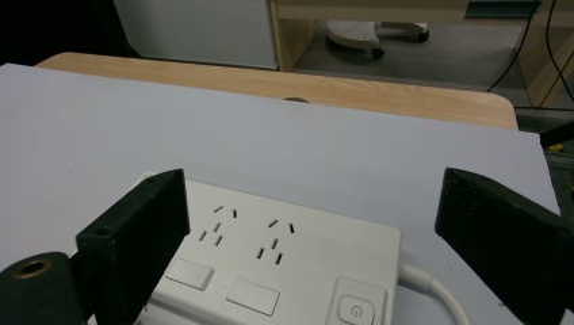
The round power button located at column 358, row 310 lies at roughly 16 centimeters from the camera.
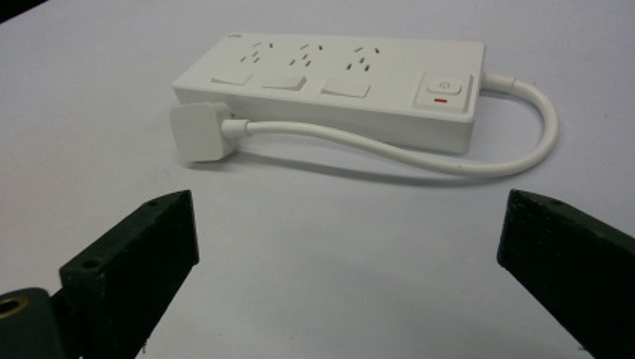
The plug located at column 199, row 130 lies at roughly 20 centimeters from the camera.
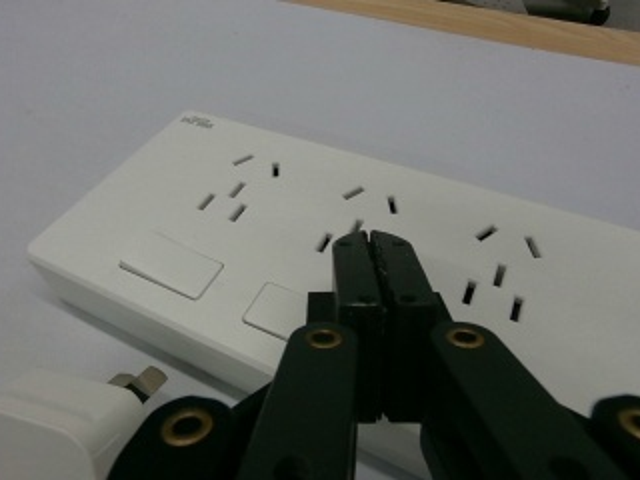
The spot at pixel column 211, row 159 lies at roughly 16 centimeters from the camera.
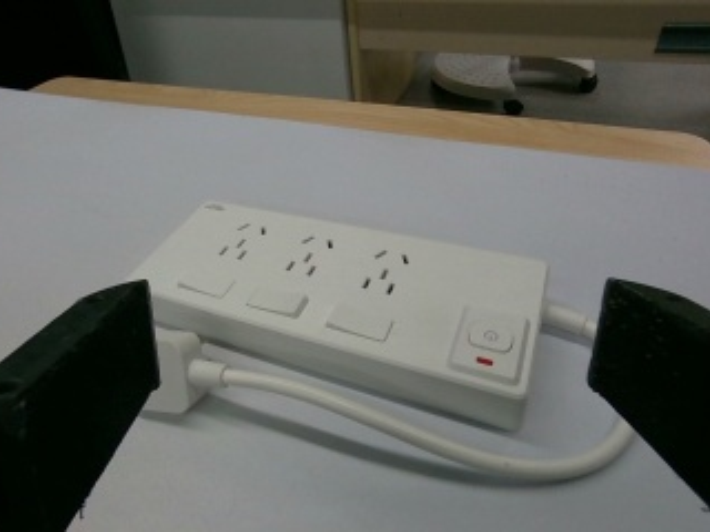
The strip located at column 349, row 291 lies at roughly 24 centimeters from the camera.
